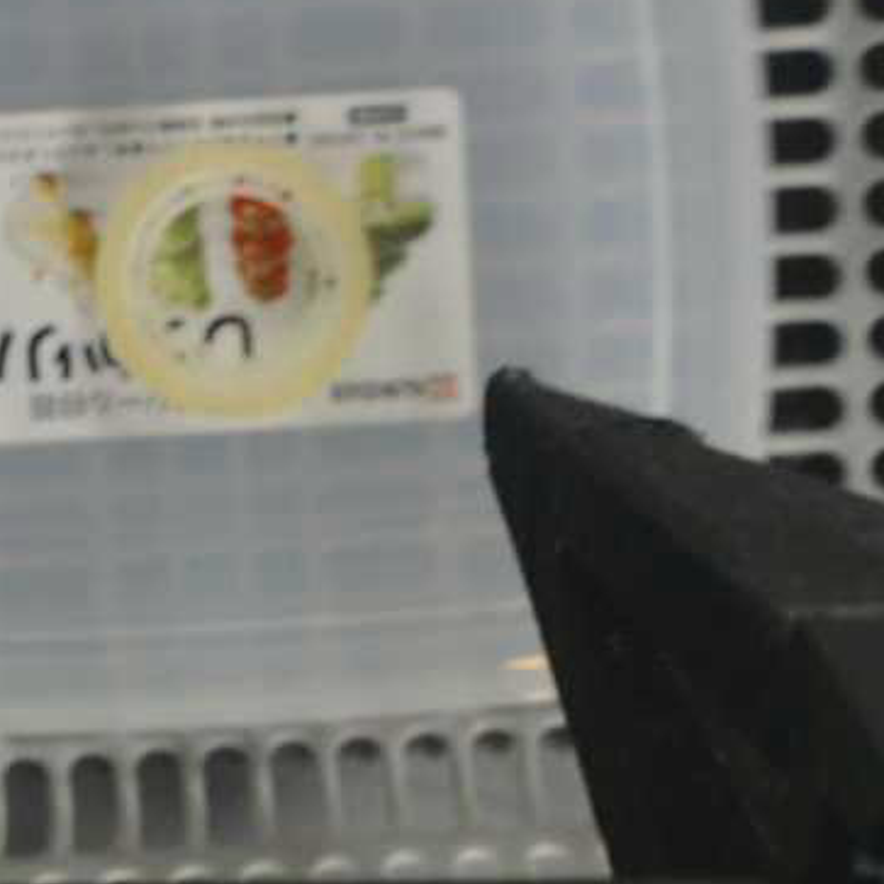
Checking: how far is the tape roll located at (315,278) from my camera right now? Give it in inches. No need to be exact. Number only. 10
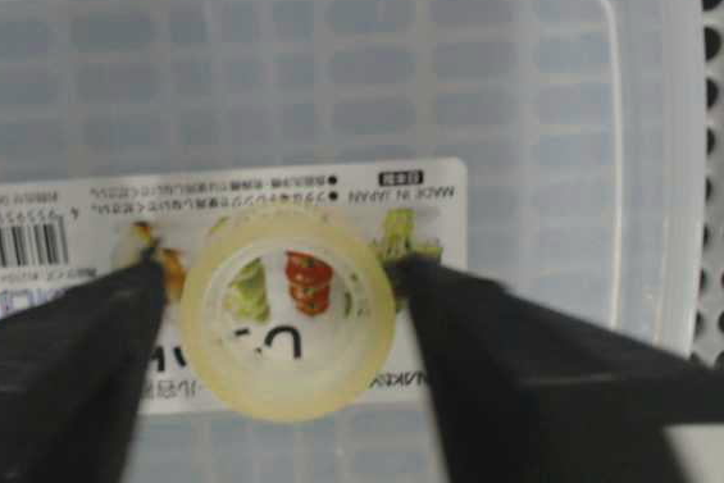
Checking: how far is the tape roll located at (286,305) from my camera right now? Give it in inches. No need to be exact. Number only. 7
